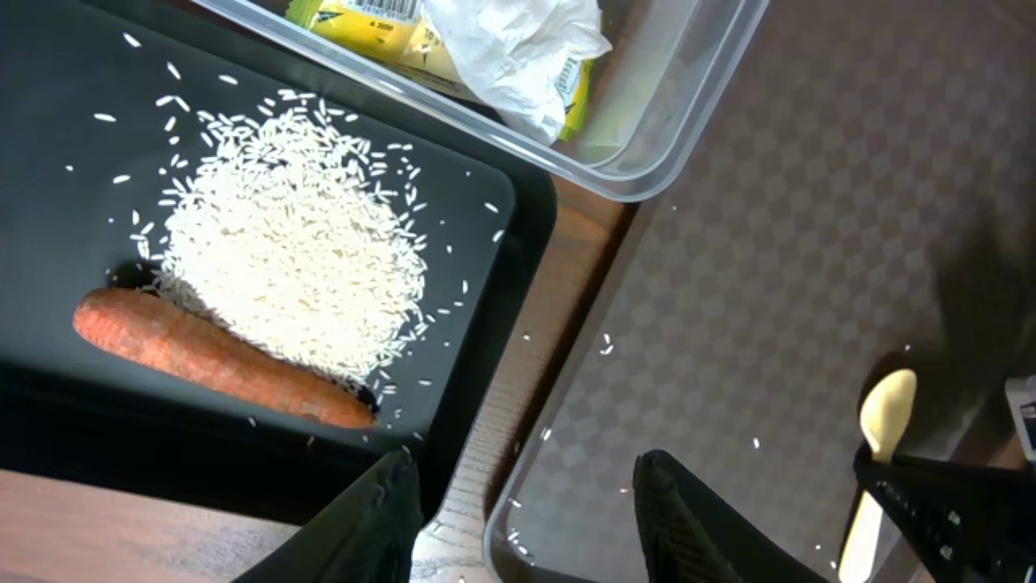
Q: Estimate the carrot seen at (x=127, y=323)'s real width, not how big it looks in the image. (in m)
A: The carrot seen at (x=127, y=323): about 0.023 metres.
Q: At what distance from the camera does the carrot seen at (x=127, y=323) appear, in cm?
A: About 20.7 centimetres from the camera.
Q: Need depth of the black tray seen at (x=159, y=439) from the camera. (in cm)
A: Maybe 24.2 centimetres.
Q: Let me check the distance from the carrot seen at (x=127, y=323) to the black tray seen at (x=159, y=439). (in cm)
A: I'd say 6.7 centimetres.
